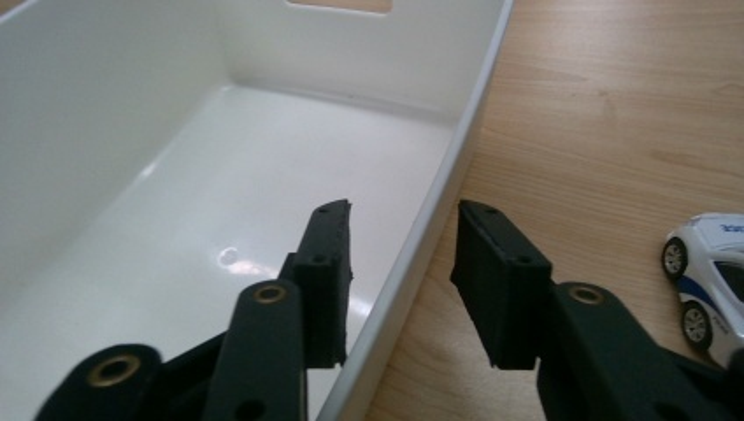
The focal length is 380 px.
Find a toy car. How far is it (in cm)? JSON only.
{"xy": [704, 248], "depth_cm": 13.9}
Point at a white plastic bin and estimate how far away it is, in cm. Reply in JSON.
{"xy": [206, 116], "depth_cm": 25.4}
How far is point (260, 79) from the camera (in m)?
0.26
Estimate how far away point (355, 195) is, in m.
0.20
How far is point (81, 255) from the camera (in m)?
0.20
